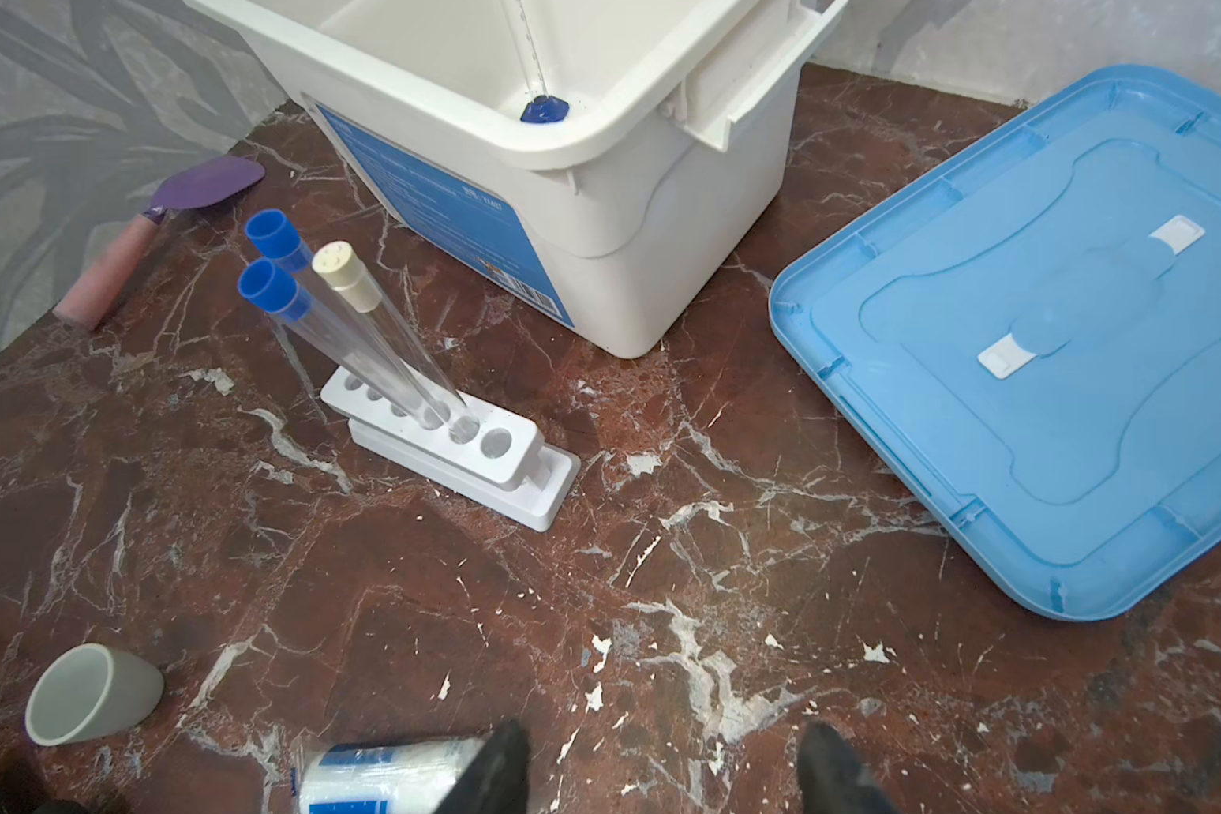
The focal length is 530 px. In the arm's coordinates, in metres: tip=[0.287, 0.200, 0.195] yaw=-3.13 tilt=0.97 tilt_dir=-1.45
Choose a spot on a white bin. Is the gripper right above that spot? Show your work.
White bin: pixel (600, 209)
Spot straight below the gripper: (714, 748)
Error right in the image ≈ -0.030 m
Error up in the image ≈ 0.193 m
Image right, in the arm's axes = (cos(yaw), sin(yaw)) = (cos(-3.13), sin(-3.13)) = (-1.000, -0.012)
Image up, in the arm's axes = (-sin(yaw), cos(yaw)) = (0.012, -1.000)
Move = error right × image right + error up × image up = -0.030 × (-1.000, -0.012) + 0.193 × (0.012, -1.000) = (0.032, -0.193) m
Target = tip + move = (0.287, 0.200) + (0.032, -0.193) = (0.319, 0.007) m
Distance to move = √(0.032² + (-0.193)²) = 0.196 m
Lined up (within 0.02 m)? 0.196 ≥ 0.02, so no
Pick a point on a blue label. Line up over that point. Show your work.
Blue label: pixel (447, 209)
Spot straight below the gripper: (714, 748)
Error right in the image ≈ -0.138 m
Error up in the image ≈ 0.267 m
Image right, in the arm's axes = (cos(yaw), sin(yaw)) = (cos(-3.13), sin(-3.13)) = (-1.000, -0.012)
Image up, in the arm's axes = (-sin(yaw), cos(yaw)) = (0.012, -1.000)
Move = error right × image right + error up × image up = -0.138 × (-1.000, -0.012) + 0.267 × (0.012, -1.000) = (0.141, -0.265) m
Target = tip + move = (0.287, 0.200) + (0.141, -0.265) = (0.428, -0.065) m
Distance to move = √(0.141² + (-0.265)²) = 0.300 m
Already lined up (within 0.02 m)? 0.300 ≥ 0.02, so no
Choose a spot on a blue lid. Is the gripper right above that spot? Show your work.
Blue lid: pixel (268, 229)
Spot straight below the gripper: (714, 748)
Error right in the image ≈ -0.153 m
Error up in the image ≈ 0.168 m
Image right, in the arm's axes = (cos(yaw), sin(yaw)) = (cos(-3.13), sin(-3.13)) = (-1.000, -0.012)
Image up, in the arm's axes = (-sin(yaw), cos(yaw)) = (0.012, -1.000)
Move = error right × image right + error up × image up = -0.153 × (-1.000, -0.012) + 0.168 × (0.012, -1.000) = (0.155, -0.166) m
Target = tip + move = (0.287, 0.200) + (0.155, -0.166) = (0.442, 0.034) m
Distance to move = √(0.155² + (-0.166)²) = 0.227 m
Lined up (within 0.02 m)? 0.227 ≥ 0.02, so no
